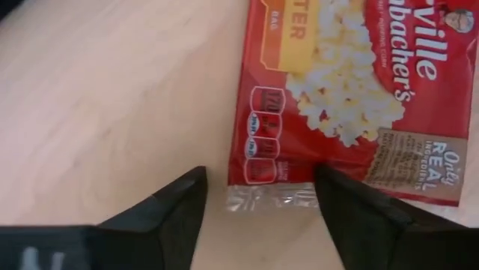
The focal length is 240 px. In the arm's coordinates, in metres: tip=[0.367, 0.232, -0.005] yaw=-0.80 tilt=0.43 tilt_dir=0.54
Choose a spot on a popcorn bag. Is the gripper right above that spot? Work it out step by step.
Popcorn bag: at (355, 93)
Going straight down, the gripper lands at: (263, 179)
Gap right in the picture ≈ 0.031 m
Gap up in the picture ≈ 0.035 m
Picture right, in the arm's axes = (cos(yaw), sin(yaw)) = (cos(-0.80), sin(-0.80)) = (0.697, -0.717)
Picture up, in the arm's axes = (-sin(yaw), cos(yaw)) = (0.717, 0.697)
Move = gap right × picture right + gap up × picture up = 0.031 × (0.697, -0.717) + 0.035 × (0.717, 0.697) = (0.047, 0.002) m
Goal = tip + move = (0.367, 0.232) + (0.047, 0.002) = (0.414, 0.234) m
Length of the move = √(0.047² + 0.002²) = 0.047 m
Lined up (within 0.02 m)? 0.047 ≥ 0.02, so no
